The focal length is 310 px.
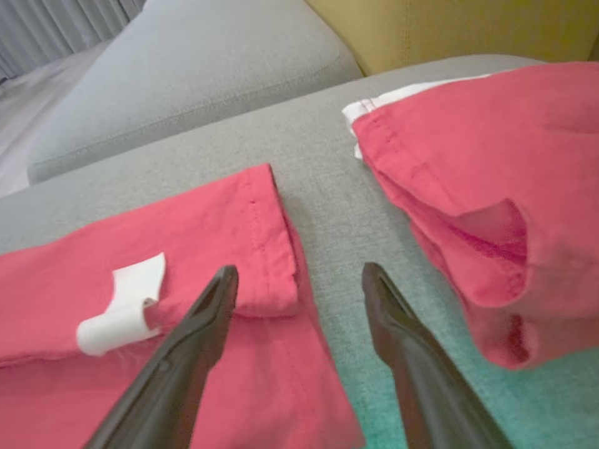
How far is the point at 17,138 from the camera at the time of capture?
1.621 m

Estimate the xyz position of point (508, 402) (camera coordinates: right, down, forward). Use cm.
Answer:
(6.9, 5.8, 9.5)

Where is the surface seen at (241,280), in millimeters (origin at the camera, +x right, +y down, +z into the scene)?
(-24, 24, 128)

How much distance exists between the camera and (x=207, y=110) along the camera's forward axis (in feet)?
1.419

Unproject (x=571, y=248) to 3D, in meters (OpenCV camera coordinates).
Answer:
(0.069, 0.006, 0.076)

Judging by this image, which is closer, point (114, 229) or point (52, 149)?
point (114, 229)

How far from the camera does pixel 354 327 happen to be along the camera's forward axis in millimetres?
121

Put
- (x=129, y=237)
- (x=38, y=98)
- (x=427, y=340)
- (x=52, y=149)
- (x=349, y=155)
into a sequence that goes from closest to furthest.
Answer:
(x=427, y=340) → (x=129, y=237) → (x=349, y=155) → (x=52, y=149) → (x=38, y=98)

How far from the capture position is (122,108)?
0.452 meters

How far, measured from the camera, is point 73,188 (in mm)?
260

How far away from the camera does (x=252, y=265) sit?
0.435 ft

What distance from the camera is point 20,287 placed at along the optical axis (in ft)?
0.499

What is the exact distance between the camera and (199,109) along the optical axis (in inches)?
17.03

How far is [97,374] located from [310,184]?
14.3 cm

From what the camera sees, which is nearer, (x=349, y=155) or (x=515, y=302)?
(x=515, y=302)

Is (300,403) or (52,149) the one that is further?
(52,149)

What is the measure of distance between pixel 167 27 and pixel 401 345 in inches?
31.84

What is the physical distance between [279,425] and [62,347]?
0.311 ft

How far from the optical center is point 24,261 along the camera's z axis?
0.165 m

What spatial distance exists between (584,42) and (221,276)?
0.573m

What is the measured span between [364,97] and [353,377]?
230mm

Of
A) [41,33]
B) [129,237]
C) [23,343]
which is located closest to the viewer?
[23,343]

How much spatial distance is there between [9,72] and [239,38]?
3806 mm
